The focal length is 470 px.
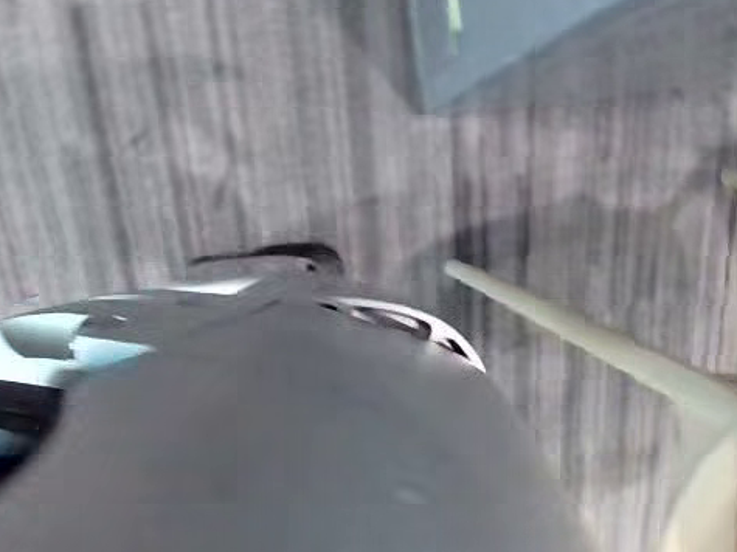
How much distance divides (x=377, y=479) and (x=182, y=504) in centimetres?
3.1

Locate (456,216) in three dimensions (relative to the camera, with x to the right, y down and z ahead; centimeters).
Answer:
(12.2, -8.2, 66.1)

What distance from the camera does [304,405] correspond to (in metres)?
0.082

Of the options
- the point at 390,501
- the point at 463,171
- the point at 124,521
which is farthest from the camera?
the point at 463,171

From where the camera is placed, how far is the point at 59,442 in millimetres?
62

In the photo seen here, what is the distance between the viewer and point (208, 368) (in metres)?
0.081

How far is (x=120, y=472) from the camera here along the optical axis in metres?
0.060

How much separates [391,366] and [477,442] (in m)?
0.023

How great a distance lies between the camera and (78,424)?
0.066 meters

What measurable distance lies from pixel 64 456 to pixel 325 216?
57.2 centimetres

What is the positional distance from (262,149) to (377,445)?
566mm

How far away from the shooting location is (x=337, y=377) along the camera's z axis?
0.301ft

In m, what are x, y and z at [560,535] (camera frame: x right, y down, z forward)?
(0.042, 0.056, 0.102)

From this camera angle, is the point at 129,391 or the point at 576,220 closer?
the point at 129,391

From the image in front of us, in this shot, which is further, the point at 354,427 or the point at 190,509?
the point at 354,427

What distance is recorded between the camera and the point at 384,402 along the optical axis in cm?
9.0

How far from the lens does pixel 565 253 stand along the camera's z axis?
70.2 centimetres

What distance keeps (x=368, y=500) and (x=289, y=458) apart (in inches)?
0.51

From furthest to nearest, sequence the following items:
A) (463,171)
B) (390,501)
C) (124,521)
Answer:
(463,171)
(390,501)
(124,521)

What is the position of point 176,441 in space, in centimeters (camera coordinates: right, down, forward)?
(-2.7, 2.3, 6.4)

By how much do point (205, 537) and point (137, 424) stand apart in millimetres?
22

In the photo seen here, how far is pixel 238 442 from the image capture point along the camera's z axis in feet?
0.220

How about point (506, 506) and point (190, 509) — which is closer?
point (190, 509)
